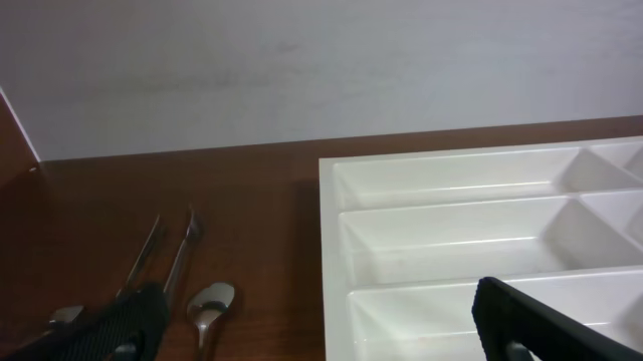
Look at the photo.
Along the gripper's pointing direction, the spoon at x=211, y=302 lies ahead of the fingertips by 0.15m.
The side-to-side move that centers the gripper on the spoon at x=211, y=302 is 0.10m left.
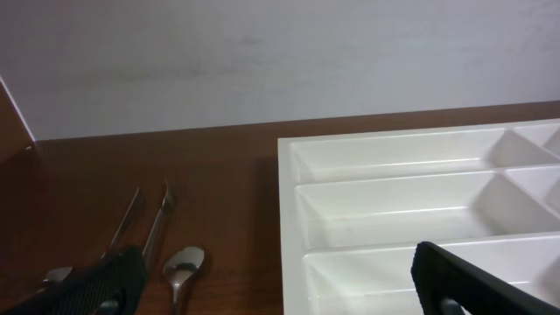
Along the gripper's pointing direction, the spoon at x=184, y=263 lies ahead of the fingertips by 0.15m.
The side-to-side move that centers the gripper on the spoon at x=184, y=263 is 0.10m left.
